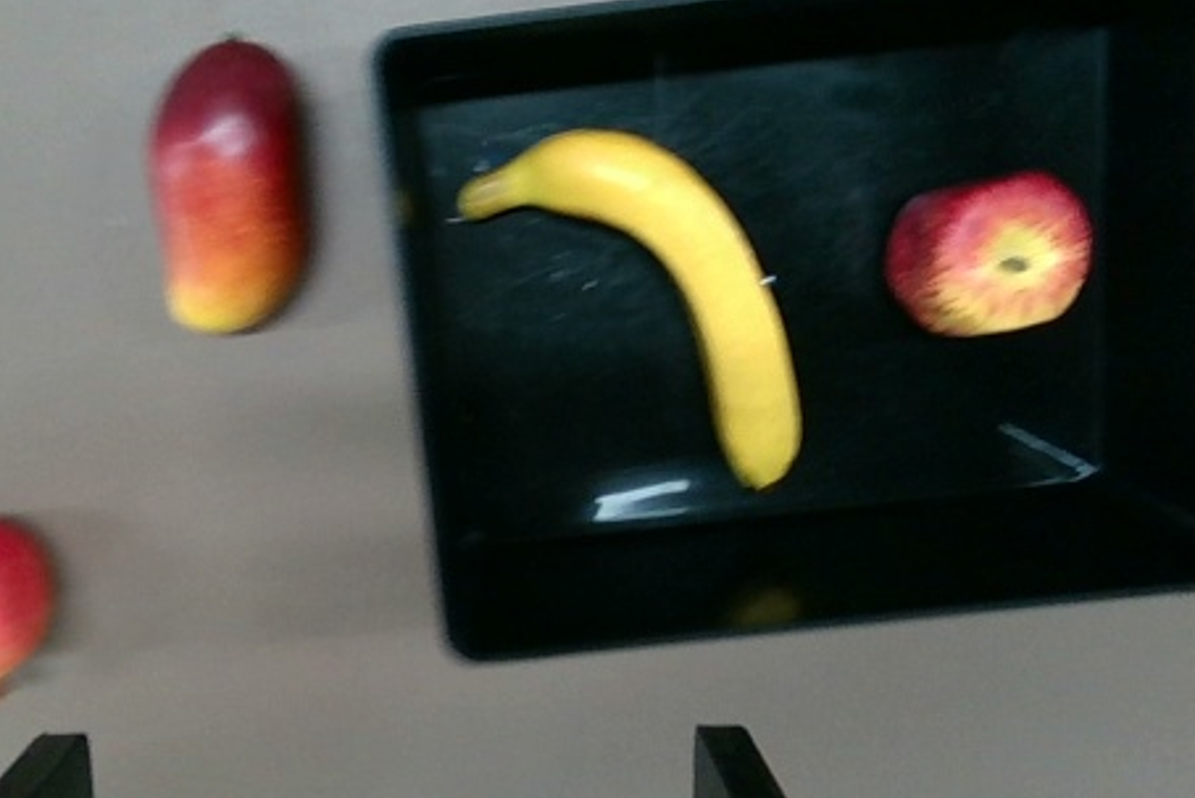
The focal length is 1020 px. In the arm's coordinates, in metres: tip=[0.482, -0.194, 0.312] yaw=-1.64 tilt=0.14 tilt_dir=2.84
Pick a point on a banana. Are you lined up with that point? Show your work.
Banana: pixel (622, 183)
Where the gripper would land: (463, 348)
Error right in the picture ≈ 0.069 m
Error up in the picture ≈ 0.076 m
Picture right, in the arm's axes = (cos(yaw), sin(yaw)) = (cos(-1.64), sin(-1.64)) = (-0.069, -0.998)
Picture up, in the arm's axes = (-sin(yaw), cos(yaw)) = (0.998, -0.069)
Move = error right · picture right + error up · picture up = 0.069 · (-0.069, -0.998) + 0.076 · (0.998, -0.069) = (0.071, -0.074) m
Target = tip + move = (0.482, -0.194) + (0.071, -0.074) = (0.553, -0.268) m
Distance to move = √(0.071² + (-0.074)²) = 0.103 m
Lined up (within 0.02 m)? 0.103 ≥ 0.02, so no
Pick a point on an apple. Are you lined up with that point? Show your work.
Apple: pixel (991, 256)
Where the gripper would land: (463, 348)
Error right in the picture ≈ 0.212 m
Error up in the picture ≈ 0.046 m
Picture right, in the arm's axes = (cos(yaw), sin(yaw)) = (cos(-1.64), sin(-1.64)) = (-0.069, -0.998)
Picture up, in the arm's axes = (-sin(yaw), cos(yaw)) = (0.998, -0.069)
Move = error right · picture right + error up · picture up = 0.212 · (-0.069, -0.998) + 0.046 · (0.998, -0.069) = (0.031, -0.215) m
Target = tip + move = (0.482, -0.194) + (0.031, -0.215) = (0.513, -0.409) m
Distance to move = √(0.031² + (-0.215)²) = 0.217 m
Lined up (within 0.02 m)? 0.217 ≥ 0.02, so no
